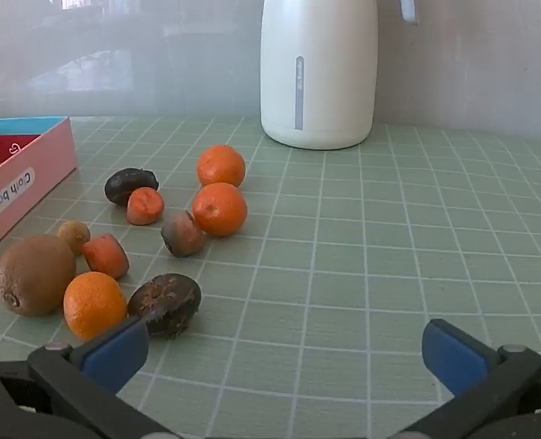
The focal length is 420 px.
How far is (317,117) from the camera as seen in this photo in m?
0.435

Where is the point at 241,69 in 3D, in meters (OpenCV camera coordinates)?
(-0.041, -0.205, 0.555)

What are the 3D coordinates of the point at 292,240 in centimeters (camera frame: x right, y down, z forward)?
(1.6, 1.6, 32.0)

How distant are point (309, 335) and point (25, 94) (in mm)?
658

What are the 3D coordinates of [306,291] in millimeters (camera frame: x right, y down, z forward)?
(23, 46, 271)

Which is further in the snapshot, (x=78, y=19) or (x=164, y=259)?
(x=78, y=19)

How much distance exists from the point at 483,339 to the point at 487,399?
0.189 meters

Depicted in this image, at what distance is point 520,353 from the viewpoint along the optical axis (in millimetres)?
80

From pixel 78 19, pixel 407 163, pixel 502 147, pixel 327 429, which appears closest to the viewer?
pixel 327 429

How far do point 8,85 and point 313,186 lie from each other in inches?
23.49

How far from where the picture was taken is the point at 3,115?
2.149 feet

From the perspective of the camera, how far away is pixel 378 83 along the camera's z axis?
0.530 meters

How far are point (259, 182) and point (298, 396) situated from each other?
0.234 m

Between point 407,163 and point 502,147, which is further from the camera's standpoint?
point 502,147

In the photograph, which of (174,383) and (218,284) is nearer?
(174,383)

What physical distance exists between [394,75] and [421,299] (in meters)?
0.361

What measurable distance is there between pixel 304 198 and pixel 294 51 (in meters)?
0.156

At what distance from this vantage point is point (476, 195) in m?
0.375

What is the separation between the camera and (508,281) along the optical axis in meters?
0.270

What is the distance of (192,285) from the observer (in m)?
0.237

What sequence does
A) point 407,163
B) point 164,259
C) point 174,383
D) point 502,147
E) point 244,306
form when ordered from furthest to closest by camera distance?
point 502,147, point 407,163, point 164,259, point 244,306, point 174,383

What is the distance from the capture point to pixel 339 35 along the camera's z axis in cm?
39.5

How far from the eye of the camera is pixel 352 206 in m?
0.361
